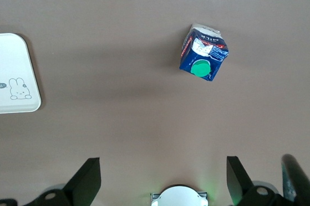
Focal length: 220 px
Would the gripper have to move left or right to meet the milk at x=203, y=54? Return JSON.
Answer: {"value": "right"}
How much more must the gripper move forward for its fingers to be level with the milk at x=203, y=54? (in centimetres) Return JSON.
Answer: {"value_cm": 20.9}
